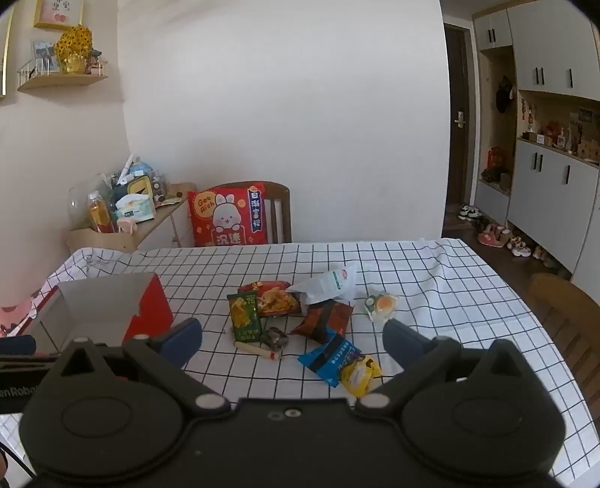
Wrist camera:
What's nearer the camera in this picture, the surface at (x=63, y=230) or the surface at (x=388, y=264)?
surface at (x=388, y=264)
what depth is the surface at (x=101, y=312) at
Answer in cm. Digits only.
48.4
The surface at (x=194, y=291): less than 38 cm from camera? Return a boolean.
false
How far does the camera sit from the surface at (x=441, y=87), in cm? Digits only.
100.4
